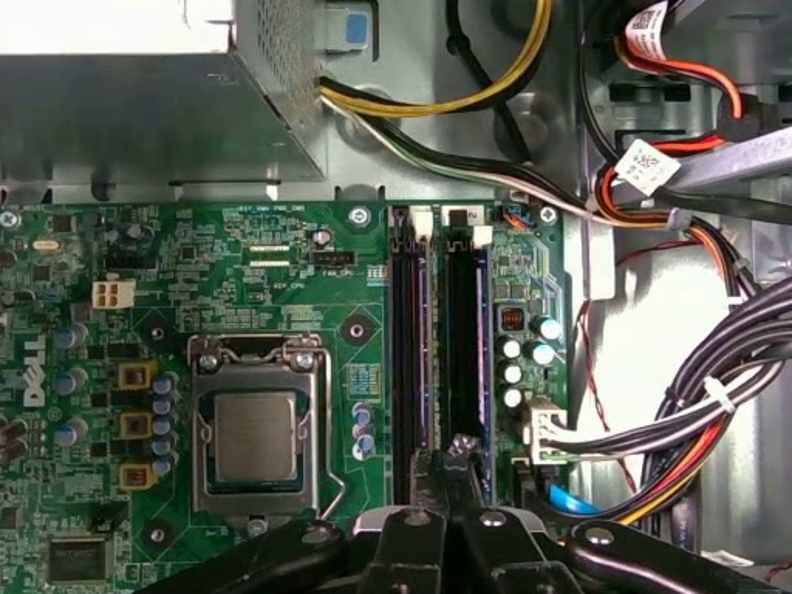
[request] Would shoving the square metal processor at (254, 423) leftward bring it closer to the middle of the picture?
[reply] no
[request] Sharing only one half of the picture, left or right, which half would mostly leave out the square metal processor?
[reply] right
